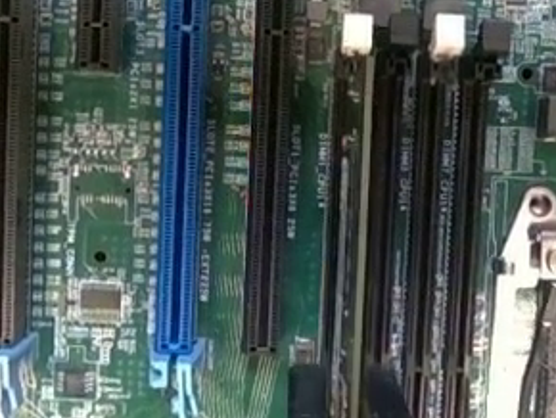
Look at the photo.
**Question:** The ram located at (353, 323) is less than 0.3 m from camera, true? Yes or no?
**Answer:** Yes

**Question:** Determine the distance from the ram located at (353, 323) to the point at (313, 332). Answer in m. Answer in a sentence.
**Answer:** The distance separating the ram located at (353, 323) and the point at (313, 332) is roughly 0.010 m.

**Question:** How far does the point at (313, 332) lie from the point of view of this shot? Answer in m. Answer in a sentence.
**Answer:** The depth of the point at (313, 332) is 0.188 m.

**Question:** Where along the depth axis is the point at (181, 48), counting from the camera? Answer in m. Answer in a sentence.
**Answer:** The depth of the point at (181, 48) is 0.172 m.

**Question:** I'd like the distance from the camera to the point at (347, 29). Answer in m. Answer in a sentence.
**Answer:** Seen from the camera, the point at (347, 29) lies at a depth of 0.164 m.

**Question:** Depth to the point at (472, 39), please. Answer in m. Answer in a sentence.
**Answer:** The depth at the point at (472, 39) is 0.179 m.

